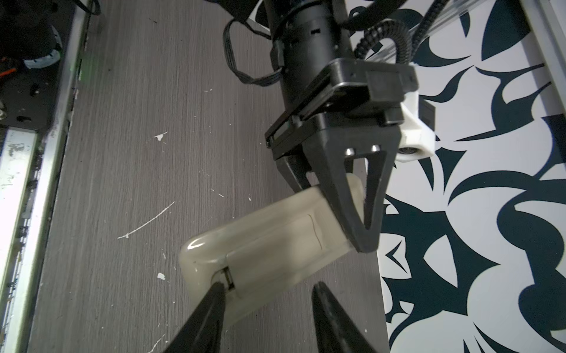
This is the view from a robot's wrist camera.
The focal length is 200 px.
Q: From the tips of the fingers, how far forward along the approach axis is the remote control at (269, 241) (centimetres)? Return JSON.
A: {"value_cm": 2.4}
